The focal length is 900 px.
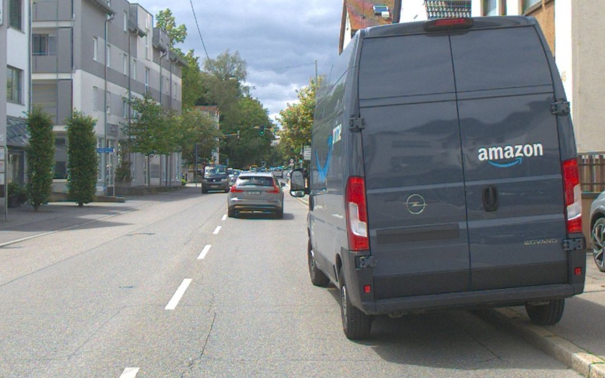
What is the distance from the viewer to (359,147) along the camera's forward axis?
746 cm

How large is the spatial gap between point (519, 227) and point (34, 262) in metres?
11.0

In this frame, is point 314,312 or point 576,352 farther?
point 314,312

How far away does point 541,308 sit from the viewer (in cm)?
843

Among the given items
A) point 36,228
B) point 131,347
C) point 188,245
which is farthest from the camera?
point 36,228

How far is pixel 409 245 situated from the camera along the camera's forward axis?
7.51 m

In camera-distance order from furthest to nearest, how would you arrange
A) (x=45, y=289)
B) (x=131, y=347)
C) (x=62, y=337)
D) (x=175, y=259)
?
(x=175, y=259) → (x=45, y=289) → (x=62, y=337) → (x=131, y=347)

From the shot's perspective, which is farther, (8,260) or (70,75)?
(70,75)

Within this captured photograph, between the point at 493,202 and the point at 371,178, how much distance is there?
1.03 meters

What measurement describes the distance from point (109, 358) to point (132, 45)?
57995mm

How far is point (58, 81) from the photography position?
5120 centimetres

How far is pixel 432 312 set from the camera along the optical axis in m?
8.41

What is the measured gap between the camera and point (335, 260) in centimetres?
929

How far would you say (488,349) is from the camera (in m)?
7.87

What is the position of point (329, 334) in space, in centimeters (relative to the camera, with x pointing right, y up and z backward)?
(26, -133, -868)

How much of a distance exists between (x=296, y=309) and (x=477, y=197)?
10.8 feet

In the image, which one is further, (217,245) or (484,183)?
(217,245)

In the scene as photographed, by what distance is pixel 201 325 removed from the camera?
9163 mm

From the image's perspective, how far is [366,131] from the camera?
295 inches

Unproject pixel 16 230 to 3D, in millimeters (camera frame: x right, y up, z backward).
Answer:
(-7933, -1089, -24589)

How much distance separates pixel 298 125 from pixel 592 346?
6810 centimetres

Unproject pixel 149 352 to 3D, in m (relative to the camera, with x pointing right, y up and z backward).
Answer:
(-1.33, -1.34, -7.75)

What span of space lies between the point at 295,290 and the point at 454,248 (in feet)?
15.7
